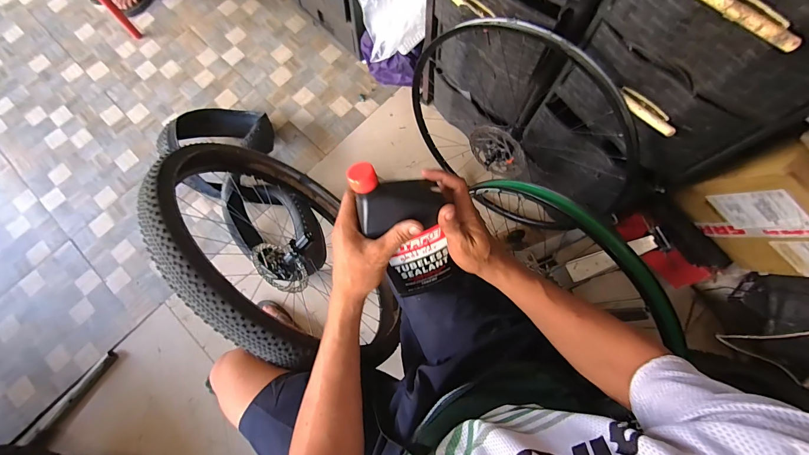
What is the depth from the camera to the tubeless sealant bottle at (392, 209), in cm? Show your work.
Edge pixels: (369, 162), (401, 297)
Actual size across the view ≈ 18.5 cm
Apparent size = √((401 - 369)² + (297 - 162)²) = 139 px
Focal length ≈ 350 px
Depth = focal length · actual size / apparent size = 350 · 18.5 / 139 = 46.6 cm
